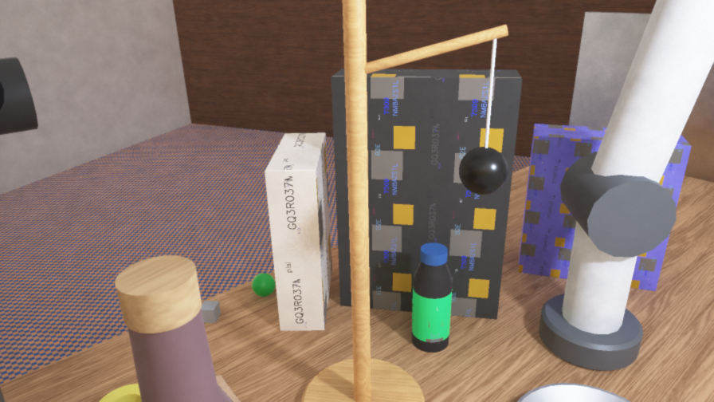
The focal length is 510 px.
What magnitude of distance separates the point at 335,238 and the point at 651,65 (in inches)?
90.39

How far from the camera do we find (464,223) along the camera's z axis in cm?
61.6

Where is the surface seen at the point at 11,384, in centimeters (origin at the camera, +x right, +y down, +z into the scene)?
(-38.5, 20.5, 57.1)

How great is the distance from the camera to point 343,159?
2.004 ft

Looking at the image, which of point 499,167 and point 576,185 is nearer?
point 499,167

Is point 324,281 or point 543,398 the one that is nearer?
point 543,398

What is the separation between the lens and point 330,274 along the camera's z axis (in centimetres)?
74.7

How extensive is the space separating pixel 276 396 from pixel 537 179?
1.433ft

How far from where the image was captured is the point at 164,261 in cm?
21.2

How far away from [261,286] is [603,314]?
42.5cm

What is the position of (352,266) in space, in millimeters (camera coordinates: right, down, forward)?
(-4, 58, 456)

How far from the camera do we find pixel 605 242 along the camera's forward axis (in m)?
0.516

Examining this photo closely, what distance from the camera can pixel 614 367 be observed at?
56.5 cm

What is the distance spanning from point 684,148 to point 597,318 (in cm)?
24.6

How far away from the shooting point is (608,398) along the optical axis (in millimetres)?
509

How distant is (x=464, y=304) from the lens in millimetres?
660

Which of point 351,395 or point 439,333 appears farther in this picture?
point 439,333
